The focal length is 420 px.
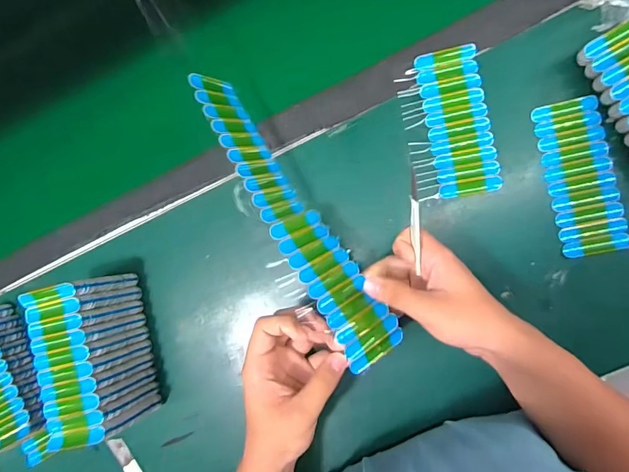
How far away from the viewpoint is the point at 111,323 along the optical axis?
430 millimetres

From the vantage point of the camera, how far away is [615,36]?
38.9 cm

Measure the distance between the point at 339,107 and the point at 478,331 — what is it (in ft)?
0.889

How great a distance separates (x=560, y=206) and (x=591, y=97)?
11.3 centimetres

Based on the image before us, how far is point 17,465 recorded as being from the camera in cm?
48.8

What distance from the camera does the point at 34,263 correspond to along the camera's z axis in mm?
518

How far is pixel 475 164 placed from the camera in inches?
16.96

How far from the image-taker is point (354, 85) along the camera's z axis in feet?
1.485

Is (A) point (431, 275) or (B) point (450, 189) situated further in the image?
(B) point (450, 189)

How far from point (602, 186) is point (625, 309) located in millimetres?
124

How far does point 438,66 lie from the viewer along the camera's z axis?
17.15 inches

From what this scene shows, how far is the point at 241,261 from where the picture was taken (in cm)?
47.2

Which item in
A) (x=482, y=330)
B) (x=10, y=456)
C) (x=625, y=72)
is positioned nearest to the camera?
(x=482, y=330)

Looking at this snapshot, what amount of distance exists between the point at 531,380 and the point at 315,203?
0.263 metres

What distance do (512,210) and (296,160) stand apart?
0.761 feet

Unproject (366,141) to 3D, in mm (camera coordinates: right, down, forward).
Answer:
(56, -103, 453)

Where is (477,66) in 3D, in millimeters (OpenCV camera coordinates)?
(170, -177, 434)

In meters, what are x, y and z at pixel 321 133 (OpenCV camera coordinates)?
(0.008, -0.113, 0.459)

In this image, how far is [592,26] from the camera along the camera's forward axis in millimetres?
416

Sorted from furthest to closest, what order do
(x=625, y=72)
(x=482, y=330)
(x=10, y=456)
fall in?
(x=10, y=456), (x=625, y=72), (x=482, y=330)

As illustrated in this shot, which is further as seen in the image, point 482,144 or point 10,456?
point 10,456

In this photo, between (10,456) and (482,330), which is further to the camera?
(10,456)

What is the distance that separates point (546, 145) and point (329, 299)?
27.5 cm
